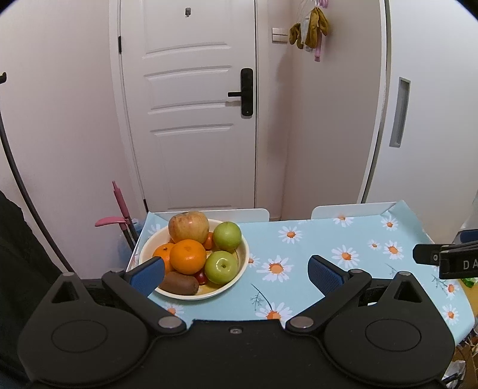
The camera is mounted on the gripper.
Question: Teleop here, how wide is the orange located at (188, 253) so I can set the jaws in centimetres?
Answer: ~5.6 cm

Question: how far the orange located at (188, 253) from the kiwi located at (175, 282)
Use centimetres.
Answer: ~5.2 cm

